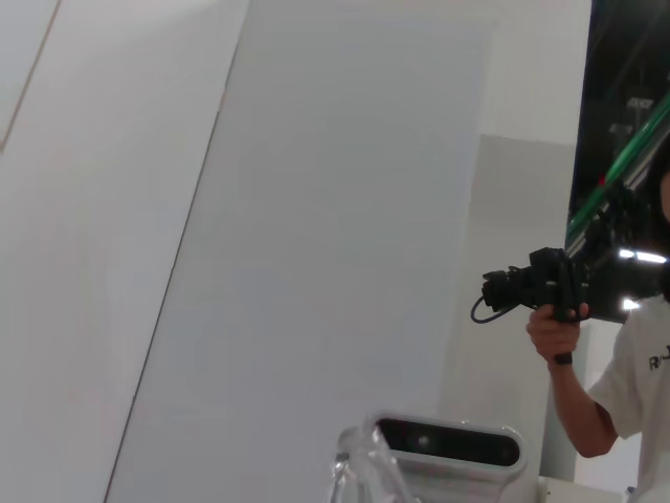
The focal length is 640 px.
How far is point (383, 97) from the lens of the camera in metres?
0.99

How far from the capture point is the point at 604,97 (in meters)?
5.32

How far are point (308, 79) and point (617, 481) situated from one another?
10.320 feet

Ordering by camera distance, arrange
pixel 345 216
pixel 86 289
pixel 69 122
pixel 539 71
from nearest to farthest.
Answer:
pixel 69 122 → pixel 86 289 → pixel 345 216 → pixel 539 71

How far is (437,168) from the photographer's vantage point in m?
0.95

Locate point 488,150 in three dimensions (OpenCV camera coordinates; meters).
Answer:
(0.531, -0.347, 2.122)

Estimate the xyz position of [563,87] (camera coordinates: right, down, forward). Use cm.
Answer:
(78.9, -56.2, 215.6)

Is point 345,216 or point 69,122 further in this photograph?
point 345,216

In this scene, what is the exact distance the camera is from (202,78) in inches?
36.06

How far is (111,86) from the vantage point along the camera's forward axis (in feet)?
2.22

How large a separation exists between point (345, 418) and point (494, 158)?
4.808ft

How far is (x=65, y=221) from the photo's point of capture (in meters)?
0.64

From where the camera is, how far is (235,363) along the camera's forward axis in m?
0.88

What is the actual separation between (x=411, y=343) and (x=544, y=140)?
1456 mm

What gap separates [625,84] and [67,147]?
5301mm

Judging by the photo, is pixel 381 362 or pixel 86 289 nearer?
pixel 86 289

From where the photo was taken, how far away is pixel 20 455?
637 mm

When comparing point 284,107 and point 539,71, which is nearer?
point 284,107

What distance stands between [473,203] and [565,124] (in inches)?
16.12

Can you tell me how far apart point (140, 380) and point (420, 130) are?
1.790 feet

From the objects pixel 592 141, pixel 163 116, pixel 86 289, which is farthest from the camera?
pixel 592 141

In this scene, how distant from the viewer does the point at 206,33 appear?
90.7cm

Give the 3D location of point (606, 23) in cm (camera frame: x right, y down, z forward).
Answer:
(190.9, -158.9, 441.8)
